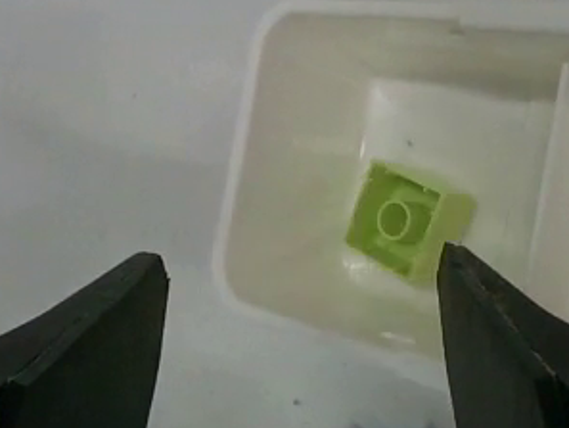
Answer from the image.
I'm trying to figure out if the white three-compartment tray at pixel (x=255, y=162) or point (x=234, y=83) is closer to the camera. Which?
the white three-compartment tray at pixel (x=255, y=162)
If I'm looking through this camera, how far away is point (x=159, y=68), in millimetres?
350 millimetres
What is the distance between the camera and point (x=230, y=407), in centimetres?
31.4 centimetres
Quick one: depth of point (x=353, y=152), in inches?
10.8 inches
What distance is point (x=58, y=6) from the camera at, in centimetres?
39.9 centimetres
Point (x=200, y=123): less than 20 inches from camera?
yes
